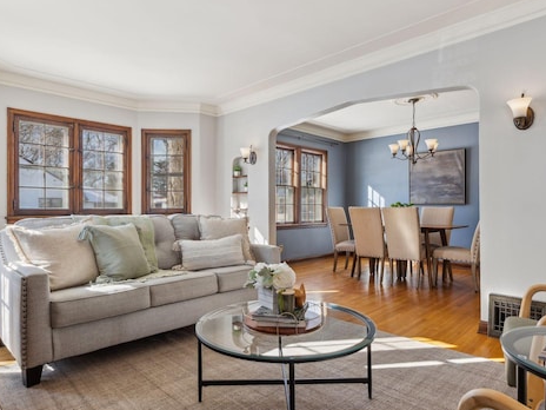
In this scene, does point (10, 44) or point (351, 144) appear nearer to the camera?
point (10, 44)

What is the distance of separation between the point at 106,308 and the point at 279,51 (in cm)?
290

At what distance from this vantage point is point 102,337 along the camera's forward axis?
2405 millimetres

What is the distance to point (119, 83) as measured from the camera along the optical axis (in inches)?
187

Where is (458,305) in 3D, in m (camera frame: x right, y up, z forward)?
(1.94, -1.06, 3.92)

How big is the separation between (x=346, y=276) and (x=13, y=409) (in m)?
4.29

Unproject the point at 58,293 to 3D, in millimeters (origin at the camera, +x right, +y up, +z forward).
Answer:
(-1384, -573, 2375)

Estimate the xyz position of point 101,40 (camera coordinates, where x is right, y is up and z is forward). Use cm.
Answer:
(-164, 157, 355)

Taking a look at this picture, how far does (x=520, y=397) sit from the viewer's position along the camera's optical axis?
1.23 meters

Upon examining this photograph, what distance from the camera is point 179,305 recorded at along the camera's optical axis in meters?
2.81

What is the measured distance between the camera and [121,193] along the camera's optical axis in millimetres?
5377

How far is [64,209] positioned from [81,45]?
219 centimetres

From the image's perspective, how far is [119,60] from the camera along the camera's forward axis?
404cm

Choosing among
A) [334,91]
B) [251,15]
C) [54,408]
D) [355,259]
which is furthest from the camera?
[355,259]

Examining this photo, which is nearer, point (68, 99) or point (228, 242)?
point (228, 242)

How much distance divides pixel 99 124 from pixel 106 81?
692 millimetres

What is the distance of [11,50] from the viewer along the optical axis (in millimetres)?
3734

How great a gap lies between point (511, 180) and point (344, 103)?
188cm

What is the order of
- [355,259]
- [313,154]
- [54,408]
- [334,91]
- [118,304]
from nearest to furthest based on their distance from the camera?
[54,408], [118,304], [334,91], [355,259], [313,154]

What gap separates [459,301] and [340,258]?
11.0 ft

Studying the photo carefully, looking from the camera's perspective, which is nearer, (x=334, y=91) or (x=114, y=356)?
(x=114, y=356)

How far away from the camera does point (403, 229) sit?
15.3 ft

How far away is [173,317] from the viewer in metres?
2.77
